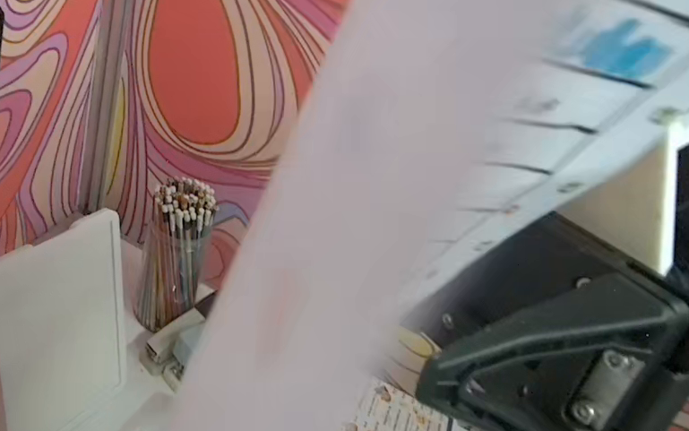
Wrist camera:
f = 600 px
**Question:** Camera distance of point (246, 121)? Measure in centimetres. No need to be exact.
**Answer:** 85

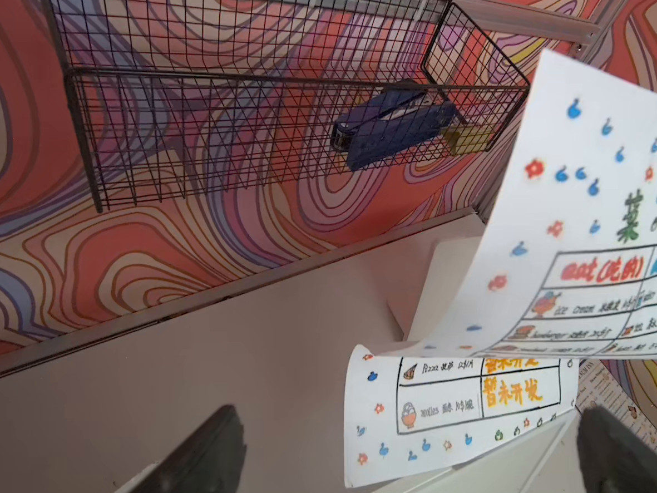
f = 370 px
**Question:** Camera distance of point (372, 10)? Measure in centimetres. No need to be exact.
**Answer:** 37

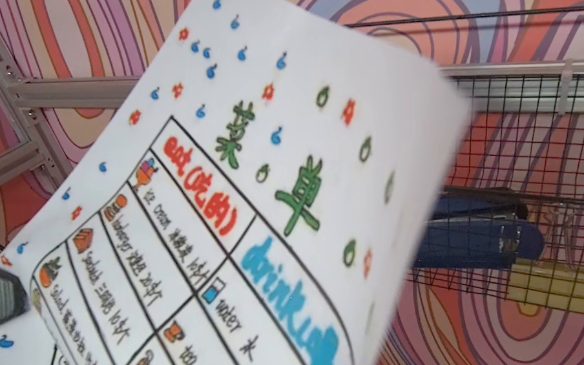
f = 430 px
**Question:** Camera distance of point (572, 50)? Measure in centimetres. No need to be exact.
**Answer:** 38

